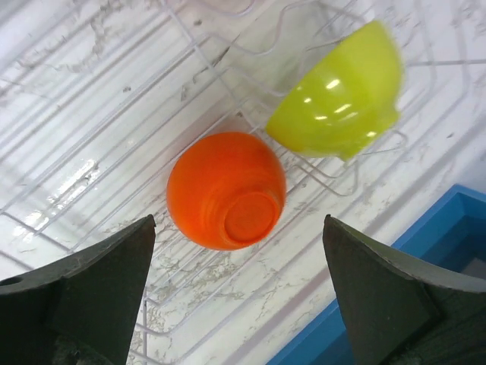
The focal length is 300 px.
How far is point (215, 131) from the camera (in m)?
0.280
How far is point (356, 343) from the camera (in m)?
0.107
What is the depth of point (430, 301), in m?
0.065
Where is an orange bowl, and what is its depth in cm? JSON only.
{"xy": [226, 182], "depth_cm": 22.4}
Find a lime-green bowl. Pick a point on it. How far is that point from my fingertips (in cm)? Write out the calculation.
Where the fingertips would meet: at (237, 224), depth ≈ 14.9 cm
Lime-green bowl: at (339, 108), depth ≈ 18.7 cm
Forward = object depth - fingertip depth = 18.7 - 14.9 = 3.8 cm
Right of the fingertips ≈ 6.4 cm
Down from the fingertips ≈ -6.8 cm
Straight-line distance = sqrt(forward^2 + right^2 + down^2) = sqrt(3.8^2 + 6.4^2 + (-6.8)^2) = 10.1 cm
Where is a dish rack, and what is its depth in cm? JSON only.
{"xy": [114, 84], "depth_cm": 23.3}
